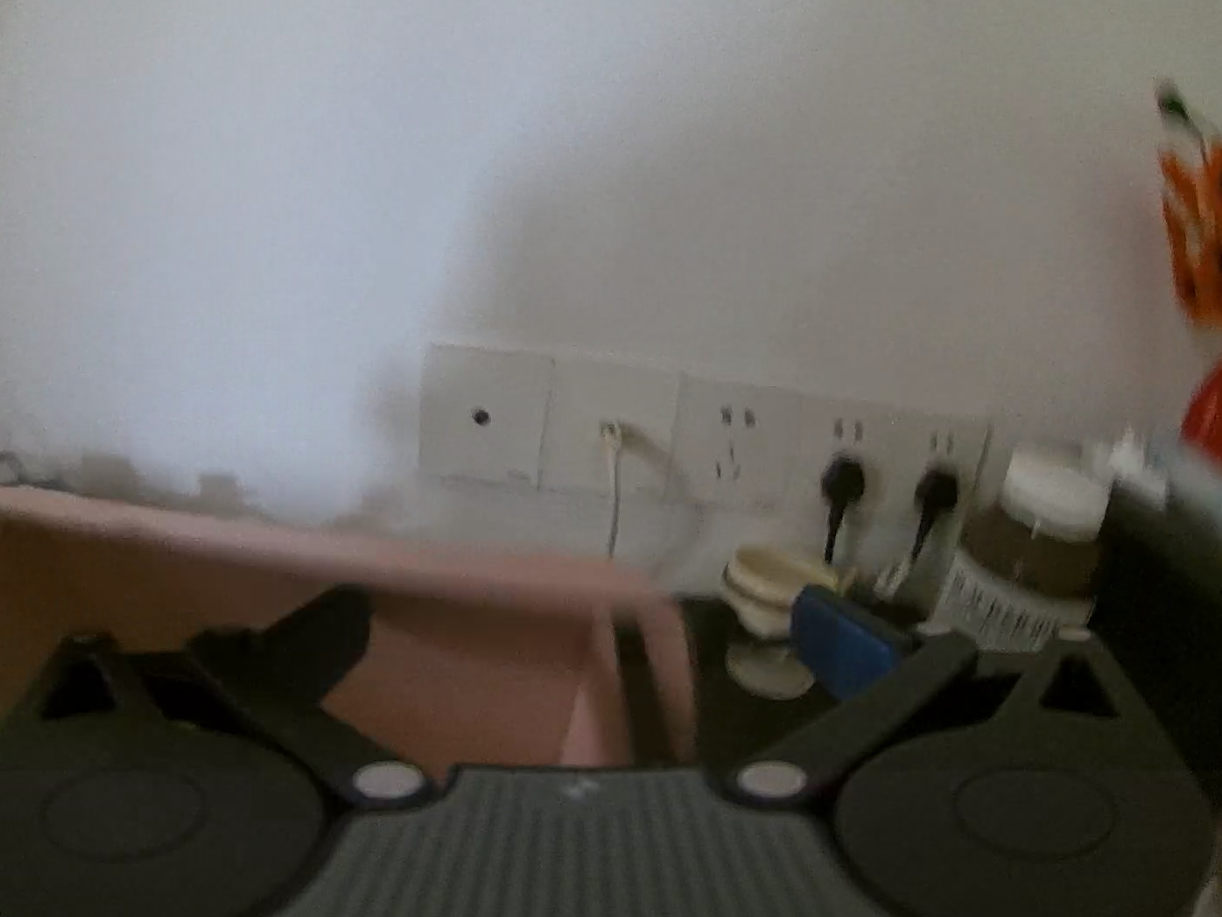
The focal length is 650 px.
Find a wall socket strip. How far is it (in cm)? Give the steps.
Pixel: (502, 418)
Edges: (696, 502), (708, 380)
Size in pixels = √((708 - 696)² + (502 - 380)²) = 123 px
True size ≈ 8.5 cm
Depth = focal length × true size / size in pixels = 650 × 8.5 / 123 = 44.9 cm
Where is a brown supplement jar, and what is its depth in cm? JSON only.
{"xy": [1021, 572], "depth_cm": 27.3}
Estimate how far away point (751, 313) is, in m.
0.414
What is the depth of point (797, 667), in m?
0.371
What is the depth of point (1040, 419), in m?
0.437
